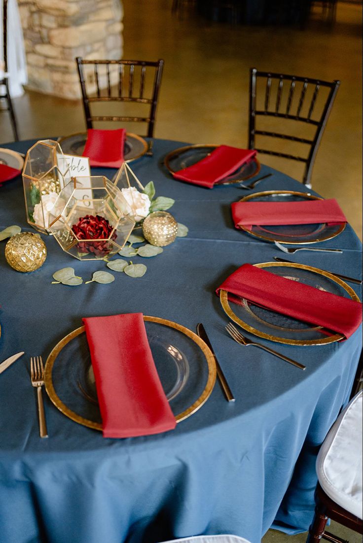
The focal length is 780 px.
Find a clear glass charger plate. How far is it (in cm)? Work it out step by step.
Pixel: (169, 362)
Endpoints: (44, 382), (213, 362)
Size in the image = sqrt((213 - 44)^2 + (382 - 362)^2) = 170 px
Actual size: about 32.9 cm
Depth = focal length * actual size / size in the image = 780 * 32.9 / 170 = 151.0 cm
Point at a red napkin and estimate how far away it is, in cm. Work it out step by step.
Pixel: (126, 378)
Endpoints: (108, 317), (143, 434)
Size in the image = sqrt((143 - 108)^2 + (434 - 317)^2) = 122 px
Actual size: about 23.2 cm
Depth = focal length * actual size / size in the image = 780 * 23.2 / 122 = 148.3 cm
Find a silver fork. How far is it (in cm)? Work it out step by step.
Pixel: (39, 384)
Endpoints: (36, 357), (43, 436)
Size in the image = sqrt((43 - 36)^2 + (436 - 357)^2) = 79 px
Actual size: about 15.1 cm
Depth = focal length * actual size / size in the image = 780 * 15.1 / 79 = 149.1 cm
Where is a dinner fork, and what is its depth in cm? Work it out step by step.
Pixel: (249, 342)
Endpoints: (225, 328), (305, 368)
Size in the image = sqrt((305 - 225)^2 + (368 - 328)^2) = 89 px
Actual size: about 18.2 cm
Depth = focal length * actual size / size in the image = 780 * 18.2 / 89 = 159.5 cm
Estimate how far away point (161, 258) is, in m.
1.851
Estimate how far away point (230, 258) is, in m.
1.857
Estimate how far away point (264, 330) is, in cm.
161.8
